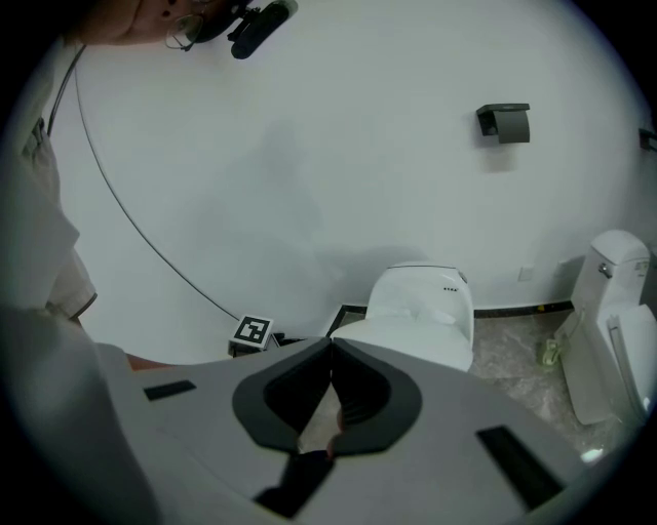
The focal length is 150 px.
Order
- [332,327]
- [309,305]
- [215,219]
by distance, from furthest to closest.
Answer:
[332,327], [309,305], [215,219]

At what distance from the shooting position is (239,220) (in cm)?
68.0

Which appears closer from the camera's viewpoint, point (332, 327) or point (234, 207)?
point (234, 207)

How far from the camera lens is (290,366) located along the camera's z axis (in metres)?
0.066

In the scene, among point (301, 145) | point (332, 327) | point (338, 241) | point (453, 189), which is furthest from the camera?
point (332, 327)

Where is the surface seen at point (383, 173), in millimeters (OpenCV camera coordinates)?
(223, -380, 591)

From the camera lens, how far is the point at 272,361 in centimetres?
7.0

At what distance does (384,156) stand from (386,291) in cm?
56.1

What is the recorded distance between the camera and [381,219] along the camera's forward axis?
2.369ft

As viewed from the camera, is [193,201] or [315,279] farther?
[315,279]

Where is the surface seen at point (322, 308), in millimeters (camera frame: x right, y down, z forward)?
(-63, 341, 1117)

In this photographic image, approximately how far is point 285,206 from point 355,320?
100.3cm

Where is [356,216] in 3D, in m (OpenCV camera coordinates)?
(0.130, -0.234, 0.769)

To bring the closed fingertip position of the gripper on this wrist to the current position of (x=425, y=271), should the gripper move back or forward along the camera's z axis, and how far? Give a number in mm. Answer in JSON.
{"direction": "forward", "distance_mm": 388}

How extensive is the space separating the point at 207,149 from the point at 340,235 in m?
0.838

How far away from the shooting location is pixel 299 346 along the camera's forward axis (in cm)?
9.1

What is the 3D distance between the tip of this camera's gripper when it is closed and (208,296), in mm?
682

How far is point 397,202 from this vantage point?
63.6 centimetres

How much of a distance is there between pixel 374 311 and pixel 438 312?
254 millimetres

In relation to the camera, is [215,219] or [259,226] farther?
[259,226]

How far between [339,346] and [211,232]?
2.430 feet

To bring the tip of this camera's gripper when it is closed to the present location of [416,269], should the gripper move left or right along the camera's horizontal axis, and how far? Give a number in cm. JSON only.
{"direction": "right", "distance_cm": 31.4}

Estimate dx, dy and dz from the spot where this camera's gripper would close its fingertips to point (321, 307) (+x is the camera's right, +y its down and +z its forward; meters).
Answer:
(-0.063, 0.279, 1.006)

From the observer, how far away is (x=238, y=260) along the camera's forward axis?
66.9 centimetres

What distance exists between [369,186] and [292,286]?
2.269 ft

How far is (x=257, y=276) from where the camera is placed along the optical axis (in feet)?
2.432

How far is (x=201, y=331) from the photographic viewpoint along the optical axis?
49.9 centimetres
